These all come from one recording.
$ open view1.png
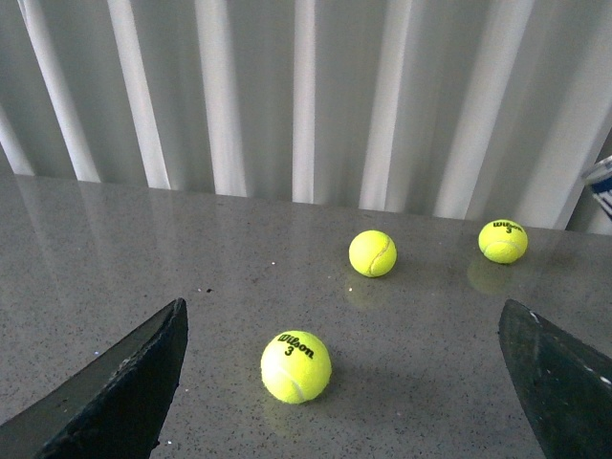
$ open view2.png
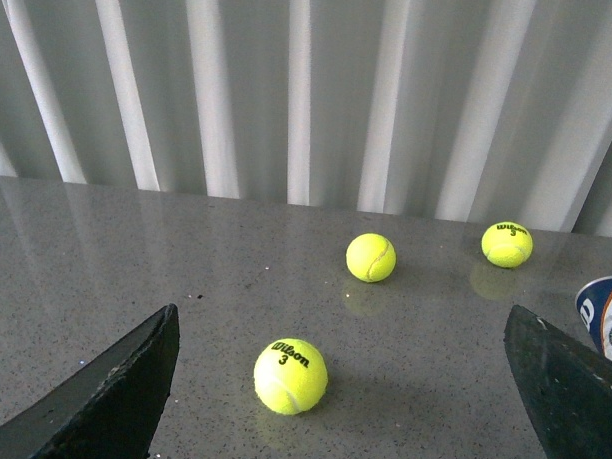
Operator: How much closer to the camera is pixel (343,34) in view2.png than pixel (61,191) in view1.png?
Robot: 15.1cm
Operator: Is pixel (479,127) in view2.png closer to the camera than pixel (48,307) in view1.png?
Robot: No
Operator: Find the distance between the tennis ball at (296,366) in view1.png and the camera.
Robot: 34.3cm
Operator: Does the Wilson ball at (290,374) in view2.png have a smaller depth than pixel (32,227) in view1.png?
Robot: Yes
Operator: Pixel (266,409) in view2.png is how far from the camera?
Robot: 37.2cm
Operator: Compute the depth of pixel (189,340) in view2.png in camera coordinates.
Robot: 44.3cm
